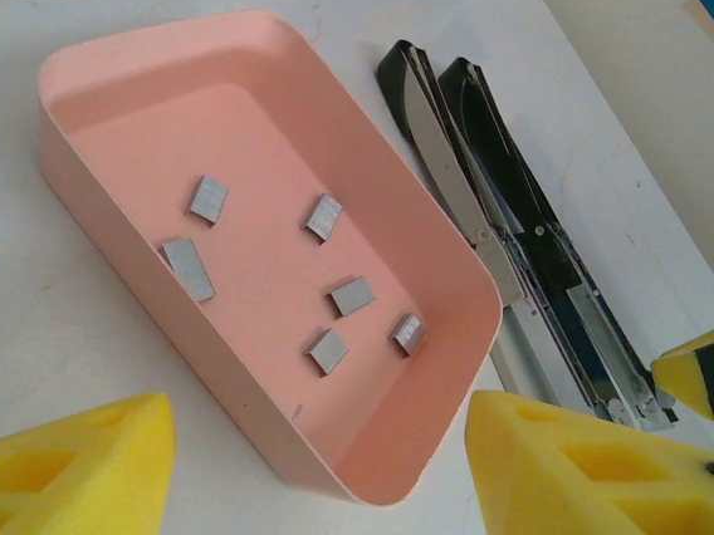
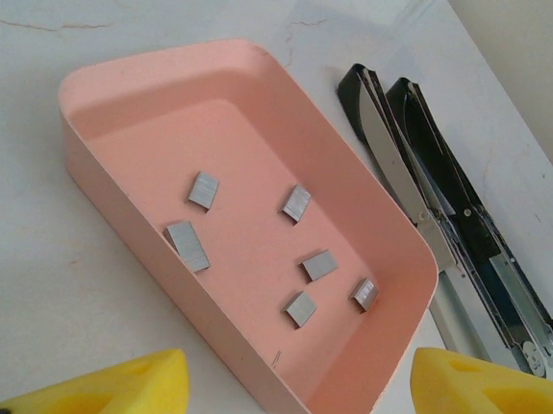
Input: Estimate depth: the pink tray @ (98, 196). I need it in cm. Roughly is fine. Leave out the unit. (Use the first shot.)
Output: 15
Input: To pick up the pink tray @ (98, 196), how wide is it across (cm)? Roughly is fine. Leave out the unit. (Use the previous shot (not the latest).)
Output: 18
